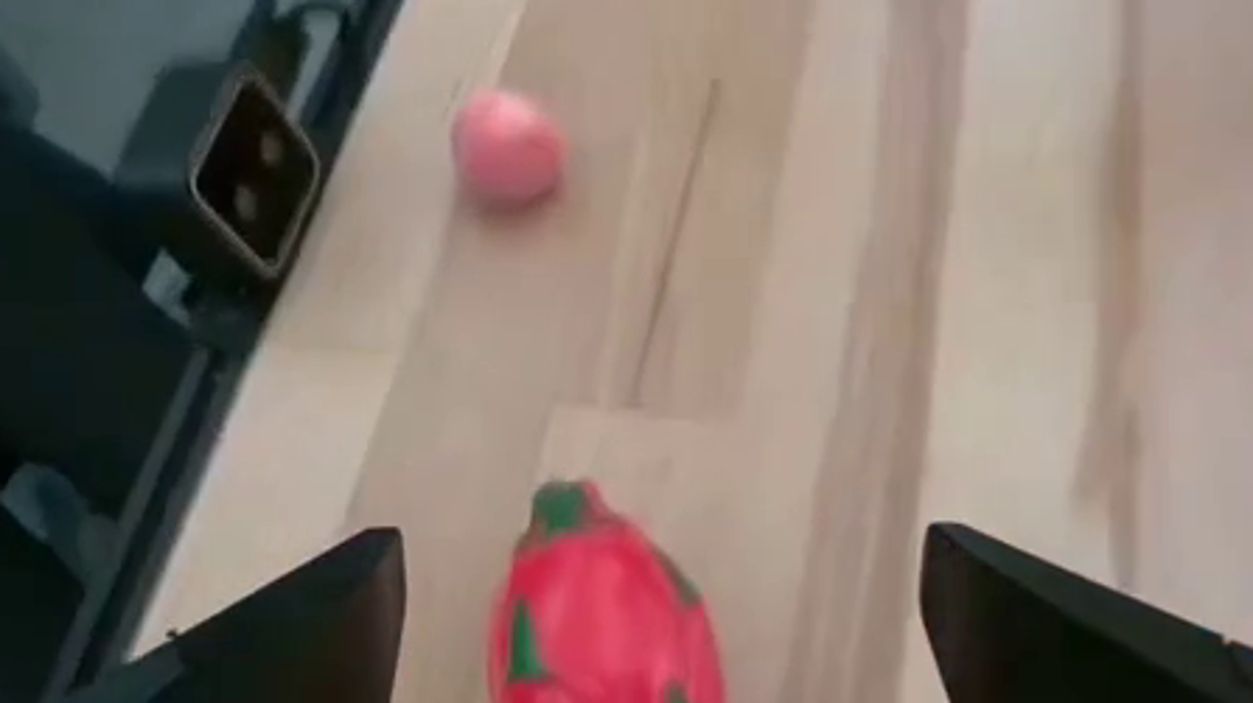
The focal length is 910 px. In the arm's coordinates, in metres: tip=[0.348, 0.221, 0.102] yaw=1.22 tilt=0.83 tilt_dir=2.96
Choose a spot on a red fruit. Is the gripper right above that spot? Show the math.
Red fruit: at (604, 651)
Where the gripper would land: (693, 664)
Gap right in the image ≈ -0.016 m
Gap up in the image ≈ 0.003 m
Image right, in the arm's axes = (cos(yaw), sin(yaw)) = (cos(1.22), sin(1.22)) = (0.344, 0.939)
Image up, in the arm's axes = (-sin(yaw), cos(yaw)) = (-0.939, 0.344)
Move = gap right · image right + gap up · image up = -0.016 · (0.344, 0.939) + 0.003 · (-0.939, 0.344) = (-0.008, -0.014) m
New position = tip + move = (0.348, 0.221) + (-0.008, -0.014) = (0.340, 0.207) m
Distance to move = √((-0.008)² + (-0.014)²) = 0.016 m
Lined up (within 0.02 m)? 0.016 < 0.02, so yes
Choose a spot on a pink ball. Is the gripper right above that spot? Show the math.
Pink ball: at (503, 133)
Where the gripper would land: (693, 664)
Gap right in the image ≈ -0.045 m
Gap up in the image ≈ 0.146 m
Image right, in the arm's axes = (cos(yaw), sin(yaw)) = (cos(1.22), sin(1.22)) = (0.344, 0.939)
Image up, in the arm's axes = (-sin(yaw), cos(yaw)) = (-0.939, 0.344)
Move = gap right · image right + gap up · image up = -0.045 · (0.344, 0.939) + 0.146 · (-0.939, 0.344) = (-0.153, 0.008) m
New position = tip + move = (0.348, 0.221) + (-0.153, 0.008) = (0.195, 0.229) m
Distance to move = √((-0.153)² + 0.008²) = 0.153 m
Lined up (within 0.02 m)? 0.153 ≥ 0.02, so no
